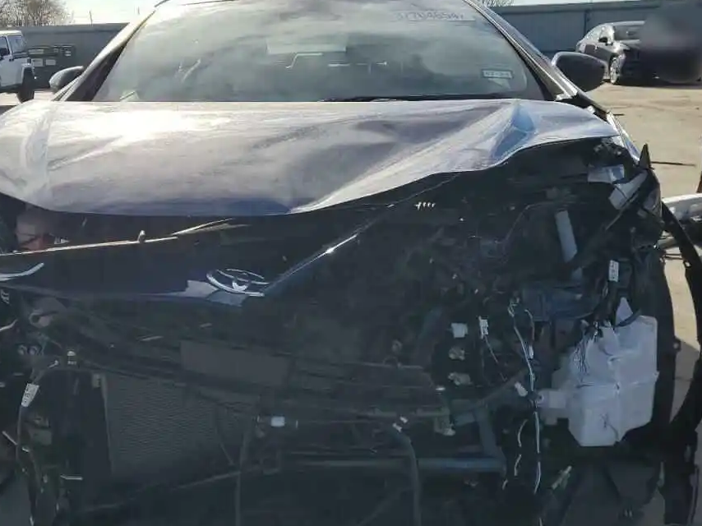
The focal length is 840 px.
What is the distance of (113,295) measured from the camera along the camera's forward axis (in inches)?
74.5

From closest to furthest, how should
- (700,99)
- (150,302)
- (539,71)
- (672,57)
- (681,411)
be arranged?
(150,302) < (681,411) < (539,71) < (672,57) < (700,99)

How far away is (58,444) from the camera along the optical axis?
2025mm

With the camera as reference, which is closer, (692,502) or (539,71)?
(692,502)

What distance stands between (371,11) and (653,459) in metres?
2.13

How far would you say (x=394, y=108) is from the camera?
258 centimetres

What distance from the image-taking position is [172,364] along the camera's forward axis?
1.93 meters

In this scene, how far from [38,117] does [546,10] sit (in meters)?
30.4

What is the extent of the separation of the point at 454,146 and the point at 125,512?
122cm

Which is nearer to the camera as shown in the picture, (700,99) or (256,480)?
(256,480)

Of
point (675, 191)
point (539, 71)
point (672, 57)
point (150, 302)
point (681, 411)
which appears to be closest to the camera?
point (150, 302)

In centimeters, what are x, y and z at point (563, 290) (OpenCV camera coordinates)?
(52, 7, 210)

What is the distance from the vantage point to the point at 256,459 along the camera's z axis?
1.95 metres

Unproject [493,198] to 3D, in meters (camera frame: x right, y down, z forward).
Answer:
(0.35, -0.16, 2.07)

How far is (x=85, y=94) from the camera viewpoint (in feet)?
10.3

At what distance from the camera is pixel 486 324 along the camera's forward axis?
79.9 inches

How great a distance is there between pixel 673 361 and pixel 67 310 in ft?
5.65

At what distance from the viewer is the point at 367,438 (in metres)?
1.99

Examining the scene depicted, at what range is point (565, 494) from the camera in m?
2.11

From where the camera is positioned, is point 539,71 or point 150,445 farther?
point 539,71

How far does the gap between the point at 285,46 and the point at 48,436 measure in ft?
6.02

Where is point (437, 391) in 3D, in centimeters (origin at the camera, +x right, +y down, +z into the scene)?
(20, 30, 195)

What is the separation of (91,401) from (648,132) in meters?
11.0
